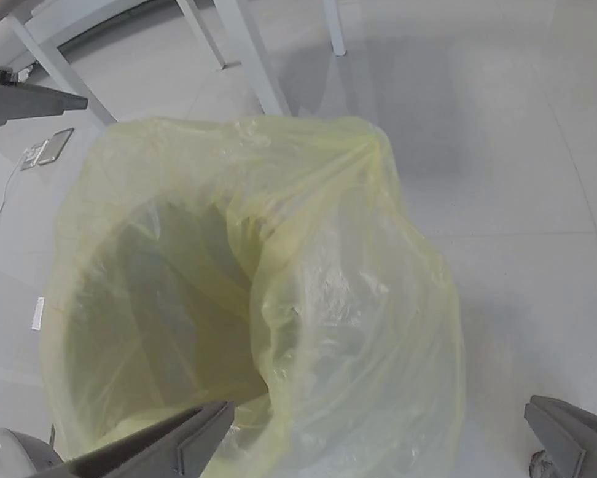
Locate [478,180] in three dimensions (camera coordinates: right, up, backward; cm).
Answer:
(27.8, 9.5, -44.0)

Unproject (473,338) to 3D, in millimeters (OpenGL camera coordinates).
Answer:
(216, -127, -347)

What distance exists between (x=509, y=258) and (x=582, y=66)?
1.823ft

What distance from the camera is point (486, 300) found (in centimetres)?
36.0

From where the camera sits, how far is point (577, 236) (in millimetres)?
345

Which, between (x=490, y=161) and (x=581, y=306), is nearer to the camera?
(x=581, y=306)

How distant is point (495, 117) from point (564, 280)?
32.5 centimetres

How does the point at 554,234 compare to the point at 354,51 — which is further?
the point at 354,51

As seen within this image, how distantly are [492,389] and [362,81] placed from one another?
619mm

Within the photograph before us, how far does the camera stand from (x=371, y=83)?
2.023 feet

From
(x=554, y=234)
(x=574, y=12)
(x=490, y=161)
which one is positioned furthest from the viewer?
(x=574, y=12)

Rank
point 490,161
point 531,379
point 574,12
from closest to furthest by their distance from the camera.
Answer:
point 531,379 < point 490,161 < point 574,12

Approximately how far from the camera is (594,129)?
40.5cm

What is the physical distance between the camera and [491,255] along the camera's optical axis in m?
0.383

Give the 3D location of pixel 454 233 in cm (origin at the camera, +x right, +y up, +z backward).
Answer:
(22.1, 0.8, -41.6)

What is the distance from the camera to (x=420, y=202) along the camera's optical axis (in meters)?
0.455

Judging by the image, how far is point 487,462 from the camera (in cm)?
27.7

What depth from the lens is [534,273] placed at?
0.350 m

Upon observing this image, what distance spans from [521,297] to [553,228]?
0.125 metres

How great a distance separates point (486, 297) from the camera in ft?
1.187

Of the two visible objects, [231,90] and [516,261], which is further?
[231,90]

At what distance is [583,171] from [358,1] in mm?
813

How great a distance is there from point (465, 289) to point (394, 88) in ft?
1.424
